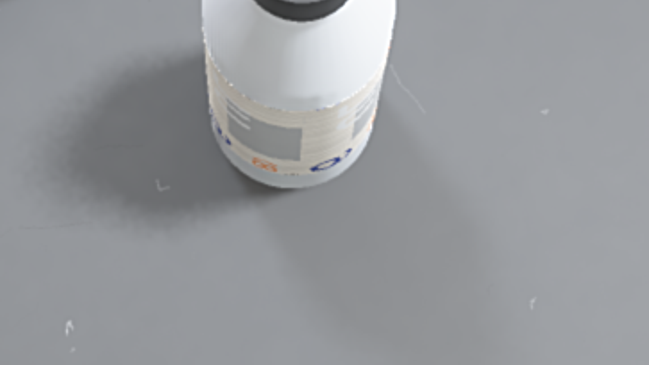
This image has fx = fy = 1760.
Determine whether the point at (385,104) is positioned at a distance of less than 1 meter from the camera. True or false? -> true
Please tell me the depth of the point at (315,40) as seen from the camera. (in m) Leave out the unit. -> 0.441
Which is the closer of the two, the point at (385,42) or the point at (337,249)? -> point at (385,42)
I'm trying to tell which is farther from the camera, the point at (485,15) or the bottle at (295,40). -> point at (485,15)
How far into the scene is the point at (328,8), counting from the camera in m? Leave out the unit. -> 0.428
